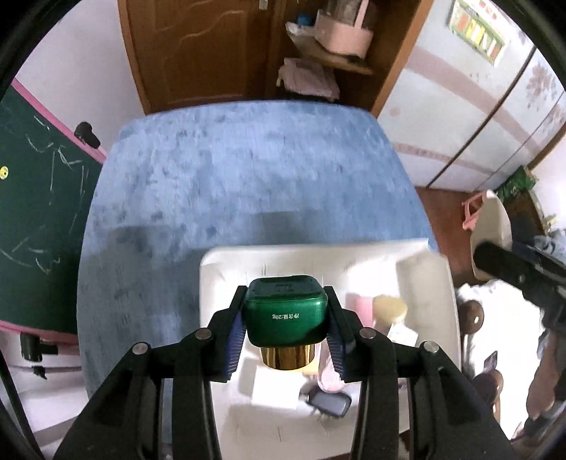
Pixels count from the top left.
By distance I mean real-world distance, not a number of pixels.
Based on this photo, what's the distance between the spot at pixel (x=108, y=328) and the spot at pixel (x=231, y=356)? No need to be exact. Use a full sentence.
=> The actual distance between the spot at pixel (x=108, y=328) and the spot at pixel (x=231, y=356) is close to 30 centimeters.
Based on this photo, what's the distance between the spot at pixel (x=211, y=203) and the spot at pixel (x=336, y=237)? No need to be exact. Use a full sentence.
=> The actual distance between the spot at pixel (x=211, y=203) and the spot at pixel (x=336, y=237) is close to 20 centimeters.
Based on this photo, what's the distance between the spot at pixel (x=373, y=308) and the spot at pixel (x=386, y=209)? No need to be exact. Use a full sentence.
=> The actual distance between the spot at pixel (x=373, y=308) and the spot at pixel (x=386, y=209) is close to 19 centimeters.
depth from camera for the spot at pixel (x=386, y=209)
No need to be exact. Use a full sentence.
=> The distance between the lens and the spot at pixel (x=386, y=209) is 36 centimeters.
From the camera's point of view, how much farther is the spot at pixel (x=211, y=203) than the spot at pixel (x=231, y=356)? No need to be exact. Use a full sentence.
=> Along the optical axis, the spot at pixel (x=211, y=203) is offset behind the spot at pixel (x=231, y=356) by 25 centimeters.
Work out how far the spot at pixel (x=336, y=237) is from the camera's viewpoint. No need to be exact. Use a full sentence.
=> The spot at pixel (x=336, y=237) lies at roughly 33 centimeters from the camera.
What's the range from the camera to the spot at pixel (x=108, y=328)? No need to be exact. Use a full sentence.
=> The spot at pixel (x=108, y=328) sits 23 centimeters from the camera.
